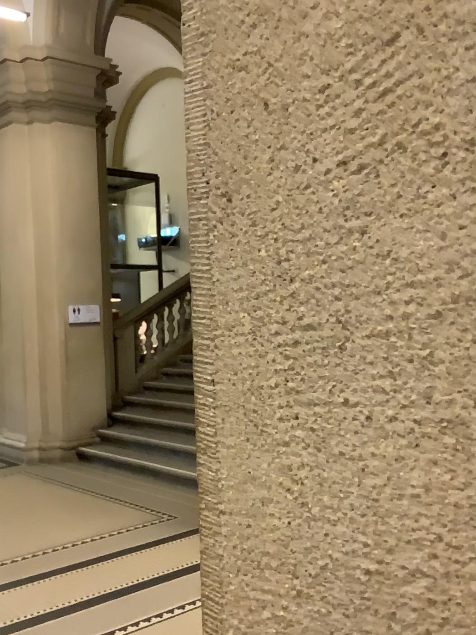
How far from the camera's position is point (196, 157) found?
460 mm

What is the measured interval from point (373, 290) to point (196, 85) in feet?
0.60

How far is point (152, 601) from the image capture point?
410cm

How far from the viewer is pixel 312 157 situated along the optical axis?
37 cm

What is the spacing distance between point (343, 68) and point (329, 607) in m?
0.26

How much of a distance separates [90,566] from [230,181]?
464 centimetres

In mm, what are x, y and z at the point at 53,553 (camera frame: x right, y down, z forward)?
(-1255, 1602, 4884)

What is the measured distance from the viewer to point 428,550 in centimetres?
33

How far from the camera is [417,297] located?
0.32 meters

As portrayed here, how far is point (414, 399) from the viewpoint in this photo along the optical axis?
0.33 m

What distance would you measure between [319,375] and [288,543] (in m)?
0.09

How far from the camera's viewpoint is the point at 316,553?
37 centimetres

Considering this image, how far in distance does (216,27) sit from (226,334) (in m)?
0.18

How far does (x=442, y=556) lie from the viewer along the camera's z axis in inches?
12.6

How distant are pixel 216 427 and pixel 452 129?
0.69 feet

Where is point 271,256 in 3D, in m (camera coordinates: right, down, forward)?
(0.02, -0.03, 0.39)

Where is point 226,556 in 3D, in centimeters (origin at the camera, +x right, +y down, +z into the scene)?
(-1, 14, 42)

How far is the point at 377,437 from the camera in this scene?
344 mm
